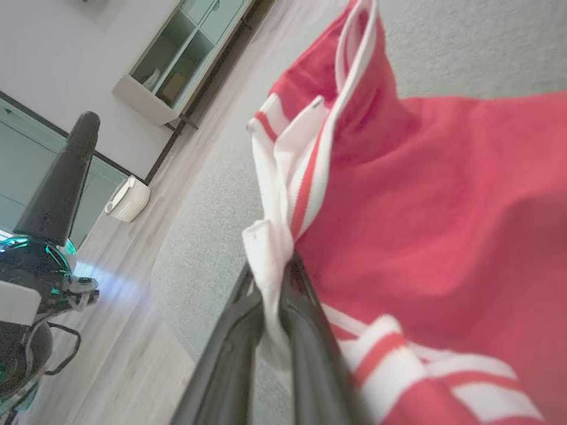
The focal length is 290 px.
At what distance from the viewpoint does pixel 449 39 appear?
0.214m

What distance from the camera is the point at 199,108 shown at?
7.720ft

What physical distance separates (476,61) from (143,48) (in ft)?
8.163

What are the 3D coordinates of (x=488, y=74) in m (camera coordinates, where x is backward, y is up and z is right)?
(-0.175, 0.079, 0.117)

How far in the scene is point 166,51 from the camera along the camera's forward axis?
2113 millimetres

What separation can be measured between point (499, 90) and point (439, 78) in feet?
0.147

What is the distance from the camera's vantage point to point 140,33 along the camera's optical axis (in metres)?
2.091

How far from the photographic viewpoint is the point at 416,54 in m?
0.232

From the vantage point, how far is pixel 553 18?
0.537 ft

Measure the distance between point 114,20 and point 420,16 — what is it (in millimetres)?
2446

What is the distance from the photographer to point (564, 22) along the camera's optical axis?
0.158 metres

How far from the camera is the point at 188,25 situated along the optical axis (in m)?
2.082

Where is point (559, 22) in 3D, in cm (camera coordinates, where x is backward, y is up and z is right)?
(-16.0, 10.1, 14.7)

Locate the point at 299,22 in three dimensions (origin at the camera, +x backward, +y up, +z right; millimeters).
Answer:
(-1747, 1088, 87)

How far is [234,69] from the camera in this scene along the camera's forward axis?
2212 mm
